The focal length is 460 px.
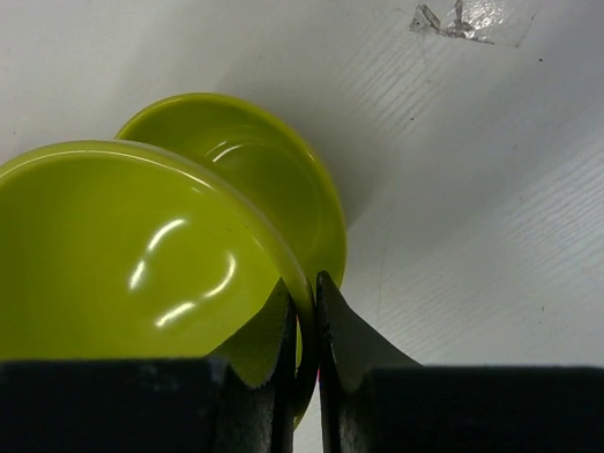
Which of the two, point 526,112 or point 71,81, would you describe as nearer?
point 526,112

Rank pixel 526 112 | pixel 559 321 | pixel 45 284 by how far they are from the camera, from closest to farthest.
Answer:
pixel 45 284, pixel 526 112, pixel 559 321

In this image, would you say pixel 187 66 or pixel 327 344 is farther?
pixel 187 66

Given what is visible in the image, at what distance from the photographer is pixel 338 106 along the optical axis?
0.670ft

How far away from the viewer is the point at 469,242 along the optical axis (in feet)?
0.67

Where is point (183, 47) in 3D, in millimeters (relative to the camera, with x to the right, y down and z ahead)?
(-58, -87, 220)

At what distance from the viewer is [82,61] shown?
24.0cm

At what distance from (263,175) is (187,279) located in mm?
65

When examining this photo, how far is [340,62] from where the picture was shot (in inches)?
7.81

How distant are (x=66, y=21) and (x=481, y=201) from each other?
0.23 m

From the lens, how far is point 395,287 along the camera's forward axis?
0.725 feet

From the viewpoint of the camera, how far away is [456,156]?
194 millimetres

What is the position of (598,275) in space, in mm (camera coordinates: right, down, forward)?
(127, 21, 190)

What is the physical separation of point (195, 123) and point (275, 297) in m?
0.11

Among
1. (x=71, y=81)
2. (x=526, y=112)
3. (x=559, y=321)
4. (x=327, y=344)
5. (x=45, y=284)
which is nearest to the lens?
(x=327, y=344)

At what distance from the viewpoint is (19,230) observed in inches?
5.64

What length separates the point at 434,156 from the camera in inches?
7.76

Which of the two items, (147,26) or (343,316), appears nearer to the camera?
(343,316)

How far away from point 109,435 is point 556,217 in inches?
7.84

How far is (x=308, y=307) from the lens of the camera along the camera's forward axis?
0.12 meters

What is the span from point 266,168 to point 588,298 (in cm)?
15.4

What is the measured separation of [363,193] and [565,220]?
8.7 centimetres

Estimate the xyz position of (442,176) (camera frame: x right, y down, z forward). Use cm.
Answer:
(6.2, -2.2, 19.9)
